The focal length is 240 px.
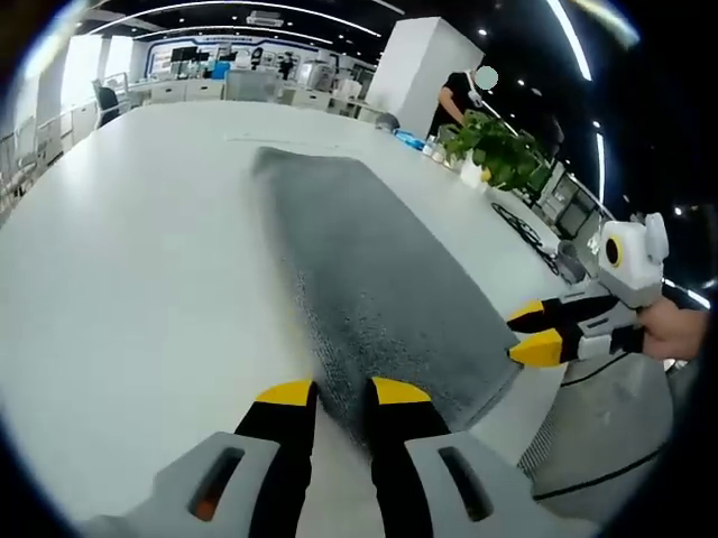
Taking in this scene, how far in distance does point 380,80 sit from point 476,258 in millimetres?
3936

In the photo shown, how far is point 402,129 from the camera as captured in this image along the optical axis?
9.256 ft

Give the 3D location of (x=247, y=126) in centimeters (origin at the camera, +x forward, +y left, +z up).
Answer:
(45.5, 25.3, 35.5)

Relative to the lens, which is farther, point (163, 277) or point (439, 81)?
point (439, 81)

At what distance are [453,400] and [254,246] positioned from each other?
0.624 ft

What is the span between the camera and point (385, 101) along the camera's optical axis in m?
2.808

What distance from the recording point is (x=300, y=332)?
0.148 meters

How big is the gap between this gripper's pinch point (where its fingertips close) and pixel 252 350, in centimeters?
5.6

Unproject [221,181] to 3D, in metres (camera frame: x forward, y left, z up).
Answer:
(0.244, 0.160, 0.112)

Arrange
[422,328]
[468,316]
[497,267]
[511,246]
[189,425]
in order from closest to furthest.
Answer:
[189,425] → [422,328] → [468,316] → [497,267] → [511,246]

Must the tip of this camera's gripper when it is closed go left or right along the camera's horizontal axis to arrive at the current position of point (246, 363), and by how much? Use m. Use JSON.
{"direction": "left", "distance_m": 0.058}

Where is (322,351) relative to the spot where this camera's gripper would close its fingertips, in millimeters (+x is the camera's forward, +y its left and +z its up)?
(2, 14, 7)

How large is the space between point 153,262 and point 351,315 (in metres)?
0.159

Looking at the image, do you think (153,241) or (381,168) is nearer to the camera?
(153,241)

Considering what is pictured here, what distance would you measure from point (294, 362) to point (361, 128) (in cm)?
95.5

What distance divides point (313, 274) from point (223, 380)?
9.7 centimetres

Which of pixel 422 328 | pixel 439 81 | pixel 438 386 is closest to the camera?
pixel 438 386

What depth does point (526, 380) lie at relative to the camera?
7.08 inches

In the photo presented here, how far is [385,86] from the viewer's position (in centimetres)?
276.5

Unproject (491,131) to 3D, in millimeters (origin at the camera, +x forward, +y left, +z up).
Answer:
(568, -452, 455)

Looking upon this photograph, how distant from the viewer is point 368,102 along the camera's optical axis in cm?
313.2

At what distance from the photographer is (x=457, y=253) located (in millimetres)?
303

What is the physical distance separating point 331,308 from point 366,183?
21.8 centimetres

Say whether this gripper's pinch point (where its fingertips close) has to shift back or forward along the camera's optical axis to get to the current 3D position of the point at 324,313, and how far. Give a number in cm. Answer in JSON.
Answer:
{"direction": "forward", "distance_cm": 2.1}

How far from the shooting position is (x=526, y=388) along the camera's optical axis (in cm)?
17.2

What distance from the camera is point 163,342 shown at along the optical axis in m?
0.105
